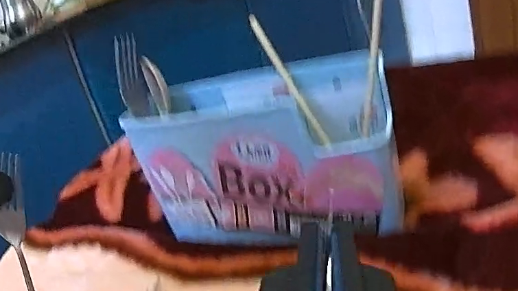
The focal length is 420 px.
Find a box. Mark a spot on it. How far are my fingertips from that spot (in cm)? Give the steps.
Where the fingertips would meet: pixel (324, 242), depth ≈ 12.9 cm
Box: pixel (234, 165), depth ≈ 27.1 cm
Ahead = object depth - fingertip depth = 27.1 - 12.9 = 14.2 cm
Right of the fingertips ≈ -5.8 cm
Down from the fingertips ≈ -1.1 cm
Distance = √(ahead² + right² + down²) = √(14.2² + (-5.8)² + (-1.1)²) = 15.4 cm
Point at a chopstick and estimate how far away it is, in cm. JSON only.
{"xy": [367, 116], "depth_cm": 29.4}
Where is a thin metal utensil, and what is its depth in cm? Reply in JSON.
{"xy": [127, 91], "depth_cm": 30.4}
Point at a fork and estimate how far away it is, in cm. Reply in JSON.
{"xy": [9, 218], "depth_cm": 18.8}
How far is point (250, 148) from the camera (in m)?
0.262
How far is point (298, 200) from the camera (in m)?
0.275
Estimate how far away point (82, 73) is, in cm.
74.7
